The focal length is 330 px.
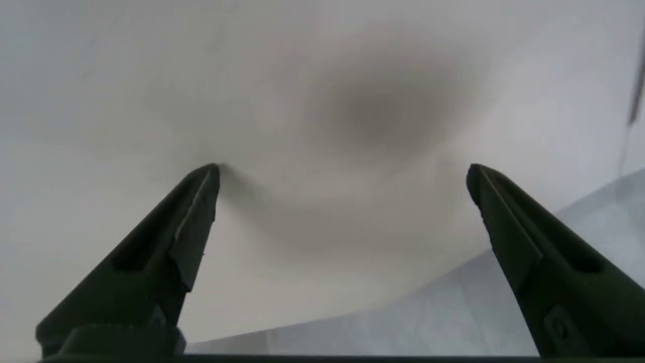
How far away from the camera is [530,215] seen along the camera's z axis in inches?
3.58

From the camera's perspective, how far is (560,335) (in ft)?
0.248

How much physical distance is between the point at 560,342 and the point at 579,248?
0.073 feet

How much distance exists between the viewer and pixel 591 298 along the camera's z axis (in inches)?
2.65

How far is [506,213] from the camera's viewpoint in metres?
0.097

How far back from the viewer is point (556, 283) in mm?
76

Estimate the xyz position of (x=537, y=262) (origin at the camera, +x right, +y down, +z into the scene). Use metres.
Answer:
(0.055, 0.021, 0.082)

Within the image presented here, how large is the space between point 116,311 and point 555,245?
102 mm

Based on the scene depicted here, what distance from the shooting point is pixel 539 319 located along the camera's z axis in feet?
0.272

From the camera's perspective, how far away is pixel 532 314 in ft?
0.282

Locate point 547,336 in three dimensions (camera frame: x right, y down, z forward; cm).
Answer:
(5.6, 3.8, 8.0)

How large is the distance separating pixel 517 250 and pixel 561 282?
0.66 inches

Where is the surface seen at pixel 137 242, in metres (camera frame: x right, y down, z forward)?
(-0.045, 0.015, 0.080)

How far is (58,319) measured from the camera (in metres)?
0.063

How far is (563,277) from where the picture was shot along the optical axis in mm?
74

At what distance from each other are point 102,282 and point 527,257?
102 millimetres
